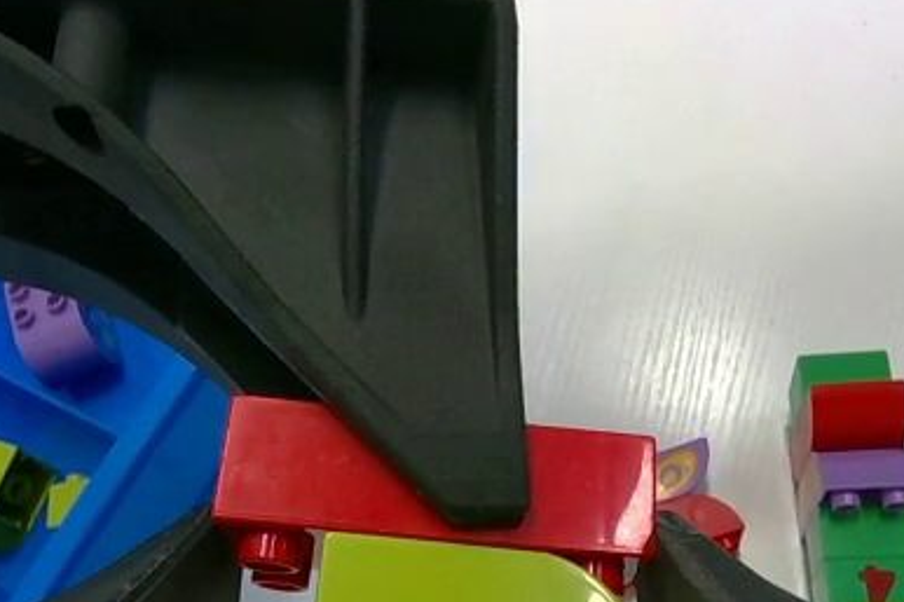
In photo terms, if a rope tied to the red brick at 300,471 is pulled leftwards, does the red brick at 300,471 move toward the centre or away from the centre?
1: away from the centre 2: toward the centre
1
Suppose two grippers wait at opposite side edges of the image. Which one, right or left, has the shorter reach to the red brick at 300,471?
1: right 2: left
2
